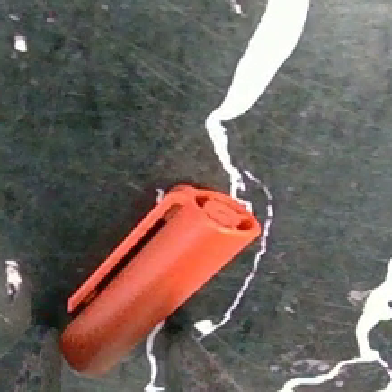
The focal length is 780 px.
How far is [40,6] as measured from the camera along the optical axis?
109mm

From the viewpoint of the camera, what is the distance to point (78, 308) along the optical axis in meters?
0.140

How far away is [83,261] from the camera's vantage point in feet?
0.442

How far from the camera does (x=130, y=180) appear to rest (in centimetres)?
12.6

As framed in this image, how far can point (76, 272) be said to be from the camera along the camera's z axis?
0.136 meters

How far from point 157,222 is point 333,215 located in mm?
29

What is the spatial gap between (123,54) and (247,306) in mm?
54

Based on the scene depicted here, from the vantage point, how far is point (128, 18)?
111 millimetres

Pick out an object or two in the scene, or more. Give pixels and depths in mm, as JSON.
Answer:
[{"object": "orange-red cap", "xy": [161, 274], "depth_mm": 127}]

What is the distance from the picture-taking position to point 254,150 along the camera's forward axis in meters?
0.124

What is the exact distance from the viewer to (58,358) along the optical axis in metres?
0.137

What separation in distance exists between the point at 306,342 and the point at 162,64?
0.211ft

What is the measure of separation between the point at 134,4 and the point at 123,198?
33mm

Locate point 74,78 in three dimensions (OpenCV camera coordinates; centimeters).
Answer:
(-1.8, -1.7, 11.5)

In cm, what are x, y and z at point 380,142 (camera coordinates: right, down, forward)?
(2.8, -0.8, 12.6)
